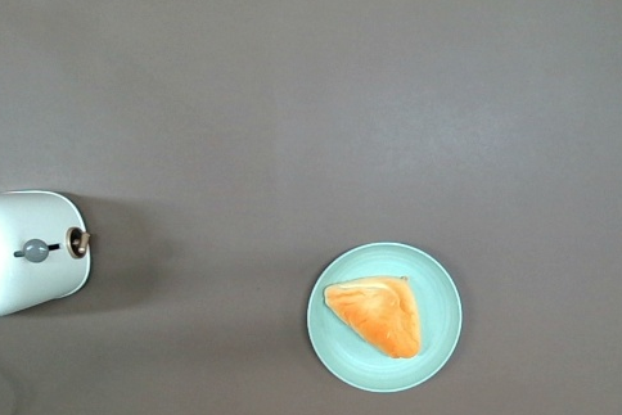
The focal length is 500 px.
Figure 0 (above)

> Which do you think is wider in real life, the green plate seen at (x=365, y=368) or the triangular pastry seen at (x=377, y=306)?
the green plate
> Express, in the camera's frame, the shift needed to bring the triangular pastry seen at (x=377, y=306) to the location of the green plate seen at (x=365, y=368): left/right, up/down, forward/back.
left: 1.4 cm, down: 8.6 cm and forward: 4.3 cm
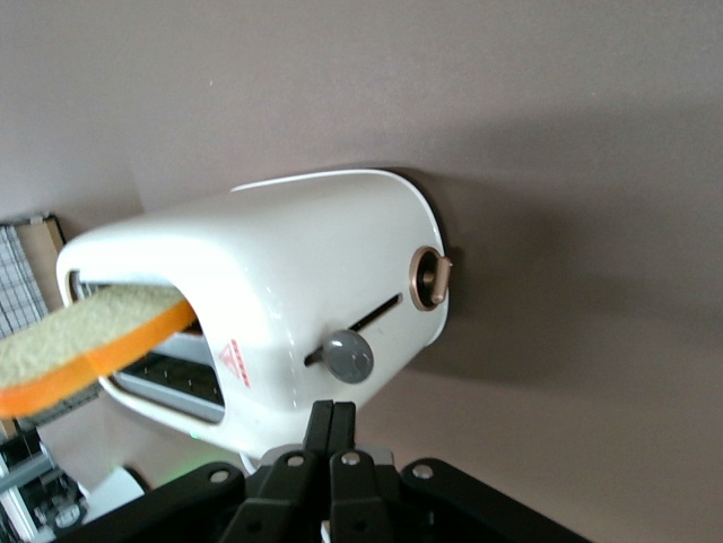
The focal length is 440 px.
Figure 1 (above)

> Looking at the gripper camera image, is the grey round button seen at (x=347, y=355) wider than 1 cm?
yes
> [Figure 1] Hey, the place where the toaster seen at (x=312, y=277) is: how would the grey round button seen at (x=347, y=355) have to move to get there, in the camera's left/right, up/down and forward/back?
left: 1.6 cm, up: 3.3 cm and forward: 1.2 cm
